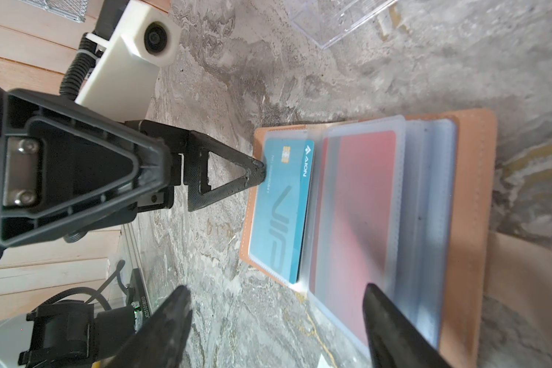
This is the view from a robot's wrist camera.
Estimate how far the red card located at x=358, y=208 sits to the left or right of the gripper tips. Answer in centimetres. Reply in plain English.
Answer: The TCP must translate sideways to align with the red card located at x=358, y=208, by 4.0 centimetres right.
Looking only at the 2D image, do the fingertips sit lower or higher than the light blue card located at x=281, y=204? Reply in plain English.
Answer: In the 2D image, the fingertips appear lower than the light blue card located at x=281, y=204.
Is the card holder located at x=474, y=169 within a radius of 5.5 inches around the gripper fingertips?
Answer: Yes.
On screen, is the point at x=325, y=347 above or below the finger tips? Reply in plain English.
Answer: In the image, the point at x=325, y=347 is below the finger tips.
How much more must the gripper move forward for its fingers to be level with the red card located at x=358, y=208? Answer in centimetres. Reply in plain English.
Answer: The approach depth from the fingertips to the red card located at x=358, y=208 is about 3.8 centimetres.
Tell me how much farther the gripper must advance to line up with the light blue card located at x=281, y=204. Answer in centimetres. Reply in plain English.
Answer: Projected onto the approach axis, the distance from the fingertips to the light blue card located at x=281, y=204 comes to 7.9 centimetres.
